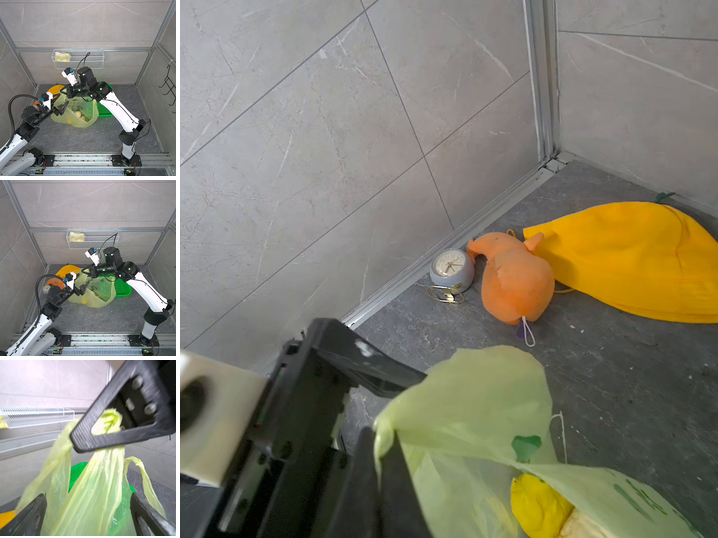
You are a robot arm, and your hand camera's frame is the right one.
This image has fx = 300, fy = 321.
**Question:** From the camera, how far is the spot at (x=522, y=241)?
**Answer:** ~64.6 cm

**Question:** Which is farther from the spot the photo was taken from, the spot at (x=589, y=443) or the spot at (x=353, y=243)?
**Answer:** the spot at (x=353, y=243)

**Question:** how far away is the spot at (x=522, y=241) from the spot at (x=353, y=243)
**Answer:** ~35.0 cm

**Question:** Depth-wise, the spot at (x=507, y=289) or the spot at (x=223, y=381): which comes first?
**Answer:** the spot at (x=223, y=381)

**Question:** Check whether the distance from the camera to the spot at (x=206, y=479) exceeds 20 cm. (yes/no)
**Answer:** no

